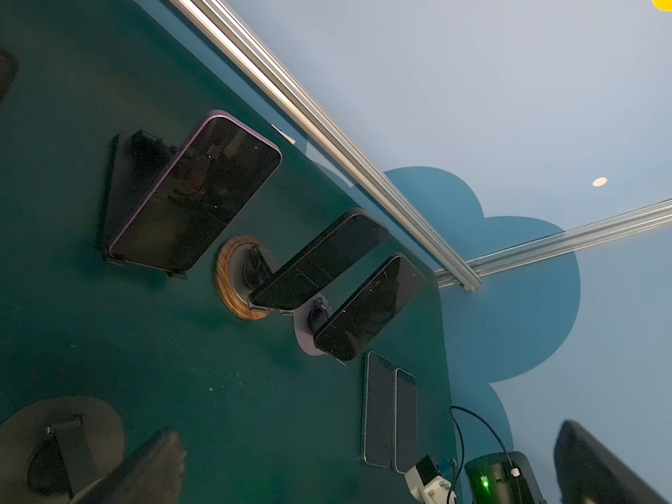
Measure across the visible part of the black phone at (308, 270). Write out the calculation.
Physical size ≈ 14.7 cm
Edge pixels: (261, 308), (373, 219)
Size in pixels = √((373 − 261)² + (308 − 219)²) = 143 px
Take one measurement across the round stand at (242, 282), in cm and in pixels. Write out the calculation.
Physical size ≈ 8.7 cm
Edge pixels: (237, 316), (251, 236)
Size in pixels = √((251 − 237)² + (316 − 236)²) = 81 px
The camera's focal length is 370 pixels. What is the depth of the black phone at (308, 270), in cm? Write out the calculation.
Depth = focal length × physical size ÷ size in pixels = 370 × 14.7 ÷ 143 = 38.0 cm
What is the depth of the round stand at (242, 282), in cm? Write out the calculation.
Depth = focal length × physical size ÷ size in pixels = 370 × 8.7 ÷ 81 = 39.7 cm
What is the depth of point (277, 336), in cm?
44.4
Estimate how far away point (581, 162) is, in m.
0.665
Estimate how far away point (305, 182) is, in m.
0.582
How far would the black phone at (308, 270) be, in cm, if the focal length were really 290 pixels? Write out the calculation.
Depth = focal length × physical size ÷ size in pixels = 290 × 14.7 ÷ 143 = 29.8 cm
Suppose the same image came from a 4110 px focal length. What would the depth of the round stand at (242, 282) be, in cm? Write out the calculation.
Depth = focal length × physical size ÷ size in pixels = 4110 × 8.7 ÷ 81 = 441.4 cm
